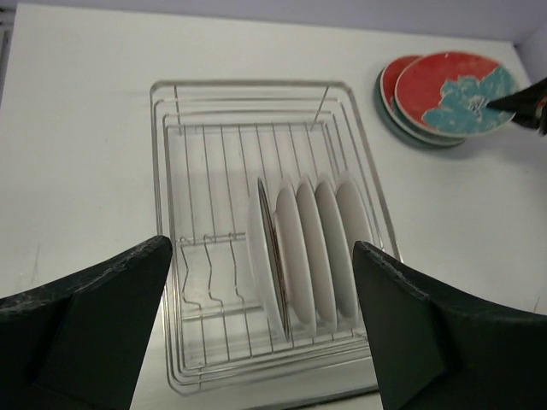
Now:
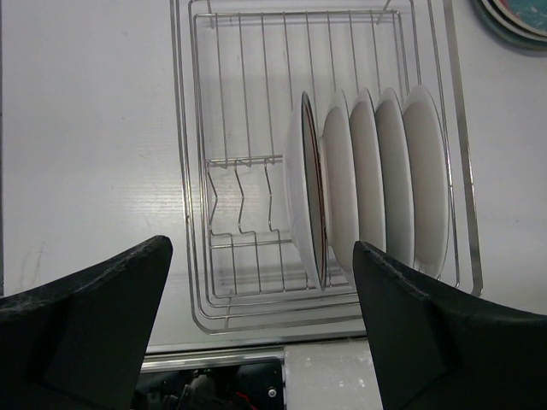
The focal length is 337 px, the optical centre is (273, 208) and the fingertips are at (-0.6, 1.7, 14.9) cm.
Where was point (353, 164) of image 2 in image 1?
[302, 231]
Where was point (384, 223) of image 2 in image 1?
[331, 281]
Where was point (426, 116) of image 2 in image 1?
[352, 193]
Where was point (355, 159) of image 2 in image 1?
[303, 228]
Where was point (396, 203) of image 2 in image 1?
[338, 263]
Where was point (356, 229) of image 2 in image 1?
[310, 287]
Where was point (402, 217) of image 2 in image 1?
[345, 275]
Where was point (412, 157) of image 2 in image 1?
[346, 226]
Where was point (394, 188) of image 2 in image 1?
[335, 251]
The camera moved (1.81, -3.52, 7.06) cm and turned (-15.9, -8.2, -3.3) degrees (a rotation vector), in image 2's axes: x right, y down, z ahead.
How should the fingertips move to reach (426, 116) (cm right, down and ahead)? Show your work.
Same point in image 1: (352, 193)
Lens distortion: small, but the point shifts too little to triangulate reliably
Estimated depth ≈ 27.4 cm
Right of the camera = (x - centre x) * depth / focal length = (426 - 273) * 27.4 / 337 = 12.4 cm
Down from the camera = (y - centre y) * depth / focal length = (116 - 208) * 27.4 / 337 = -7.5 cm
From the fingertips = (right, down, depth) - fingertips = (12.4, -7.5, 27.4) - (-0.6, 1.7, 14.9) = (13.0, -9.2, 12.5) cm
Between the fingers? no
